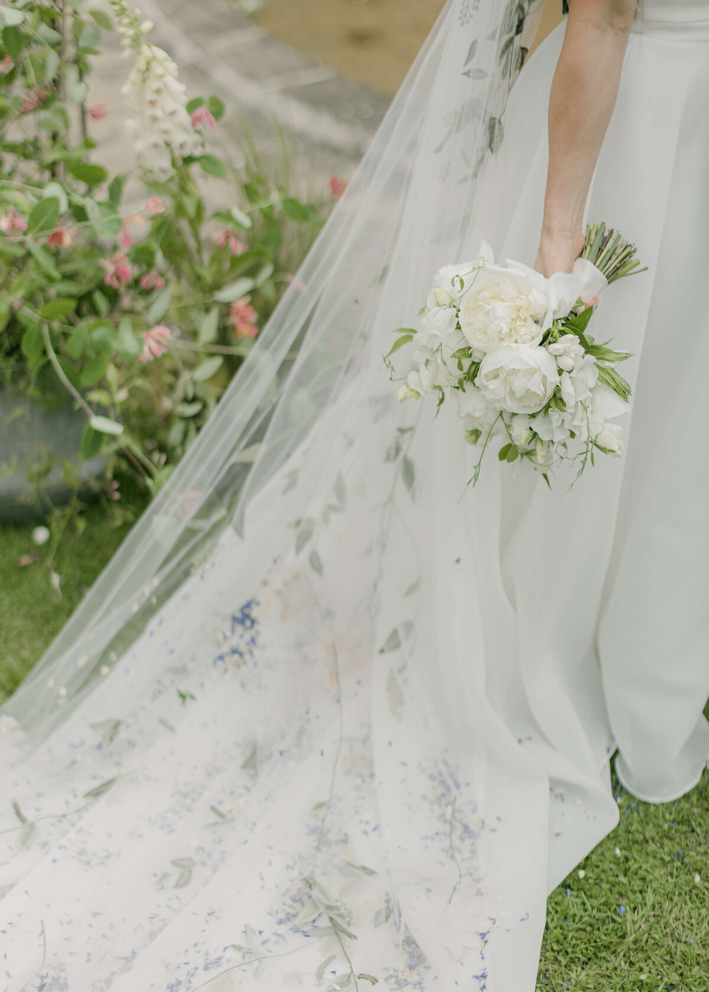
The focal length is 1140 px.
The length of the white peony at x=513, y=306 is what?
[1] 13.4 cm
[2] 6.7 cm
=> 1
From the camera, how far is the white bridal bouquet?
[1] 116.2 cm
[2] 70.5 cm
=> 1
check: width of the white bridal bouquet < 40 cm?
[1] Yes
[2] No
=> 1
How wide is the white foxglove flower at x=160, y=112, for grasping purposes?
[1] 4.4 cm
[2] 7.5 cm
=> 2
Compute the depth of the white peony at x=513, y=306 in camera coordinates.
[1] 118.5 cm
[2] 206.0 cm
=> 1
